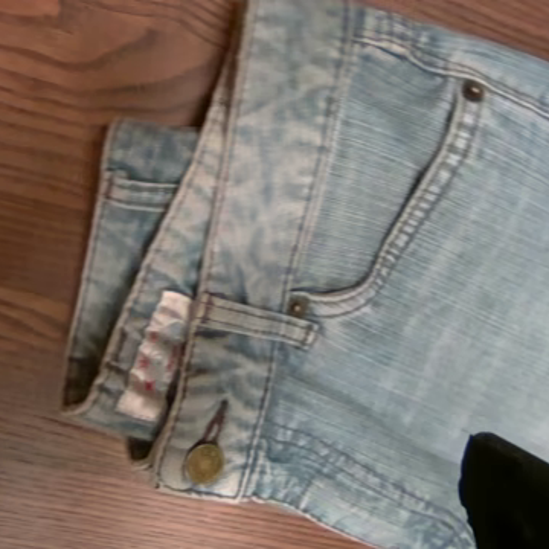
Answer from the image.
**I need to center on the jeans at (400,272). Shift left or right?**
right

**What's the forward offset of the jeans from the fingertips along the tool axis in cm?**
14.3

